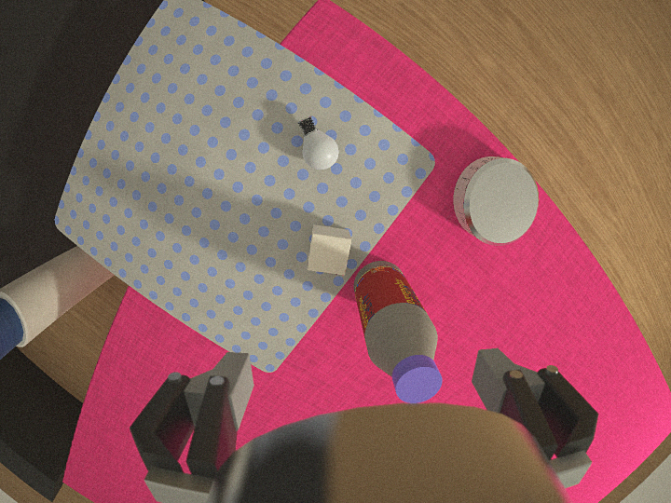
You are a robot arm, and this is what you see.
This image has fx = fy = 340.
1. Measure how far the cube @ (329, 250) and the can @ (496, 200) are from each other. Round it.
~16 cm
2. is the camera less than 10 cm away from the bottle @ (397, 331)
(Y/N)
N
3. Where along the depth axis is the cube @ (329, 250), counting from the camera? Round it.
~30 cm
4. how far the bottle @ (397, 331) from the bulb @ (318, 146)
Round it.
~16 cm
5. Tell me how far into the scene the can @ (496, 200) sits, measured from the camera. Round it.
~29 cm
